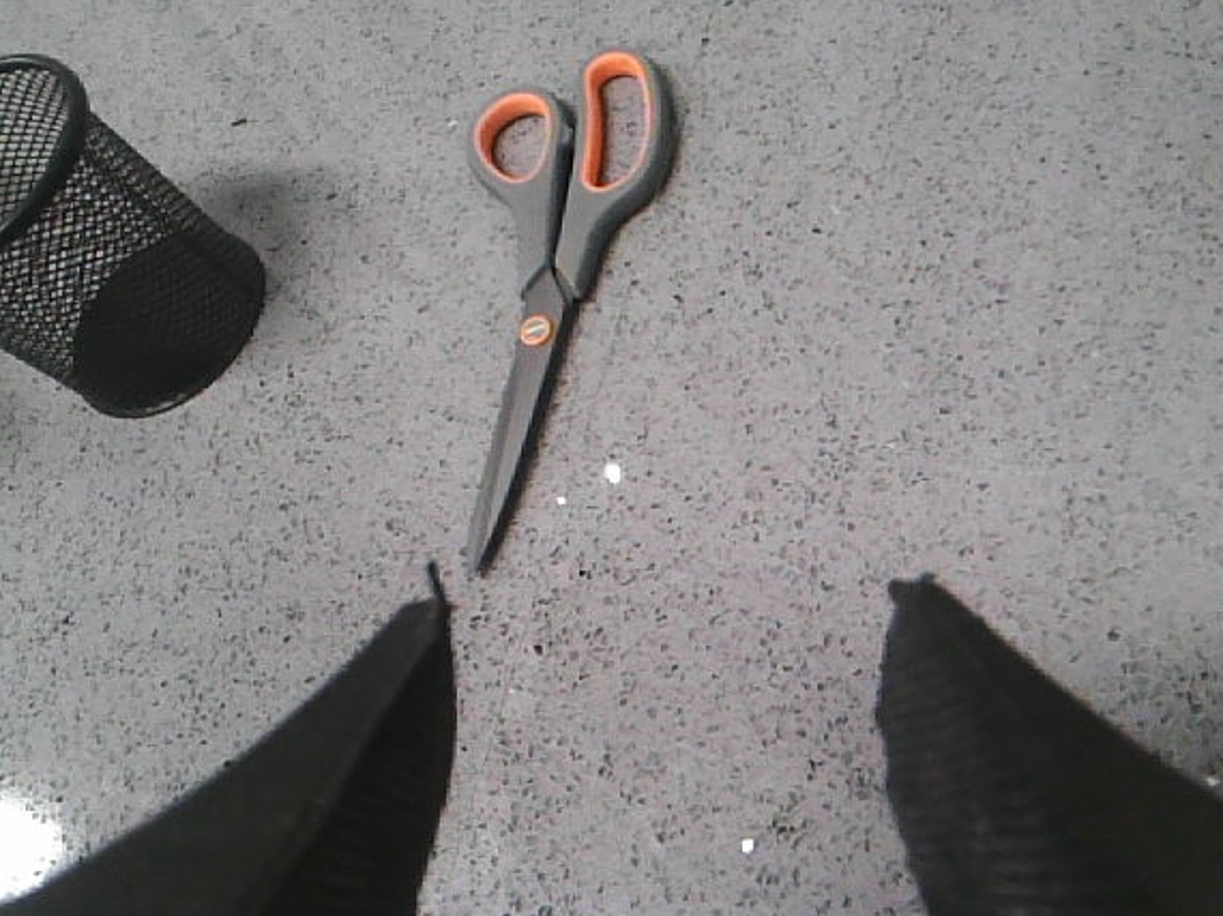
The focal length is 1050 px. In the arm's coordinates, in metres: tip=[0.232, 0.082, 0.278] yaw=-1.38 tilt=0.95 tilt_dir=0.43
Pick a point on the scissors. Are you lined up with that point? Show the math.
Scissors: at (550, 277)
Spot straight below the gripper: (907, 854)
Offset right in the picture: about -0.089 m
Offset up in the picture: about 0.181 m
Picture right, in the arm's axes = (cos(yaw), sin(yaw)) = (cos(-1.38), sin(-1.38)) = (0.190, -0.982)
Picture up, in the arm's axes = (-sin(yaw), cos(yaw)) = (0.982, 0.190)
Move = offset right * picture right + offset up * picture up = -0.089 * (0.190, -0.982) + 0.181 * (0.982, 0.190) = (0.161, 0.122) m
Goal = tip + move = (0.232, 0.082) + (0.161, 0.122) = (0.393, 0.204) m
Distance to move = sqrt(0.161^2 + 0.122^2) = 0.202 m
Lined up (within 0.02 m)? 0.202 >= 0.02, so no
